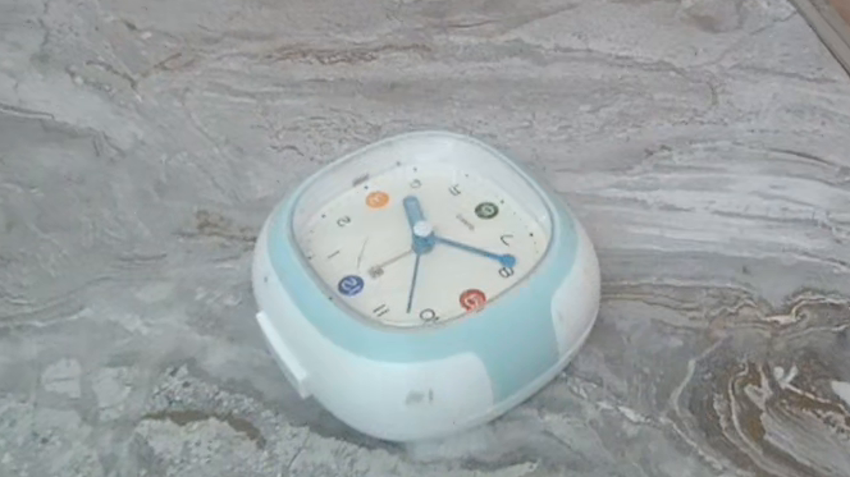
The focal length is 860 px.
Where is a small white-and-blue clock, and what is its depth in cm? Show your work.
Location: (424, 280)
Endpoints: (303, 395), (536, 182)
Apparent span = √((536 − 303)² + (395 − 182)²) = 316 px
Real span ≈ 9.6 cm
Depth = focal length × real span ÷ apparent span = 860 × 9.6 ÷ 316 = 26.1 cm
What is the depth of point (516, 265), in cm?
26.1
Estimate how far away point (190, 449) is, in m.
0.255
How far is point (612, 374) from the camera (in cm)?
27.5
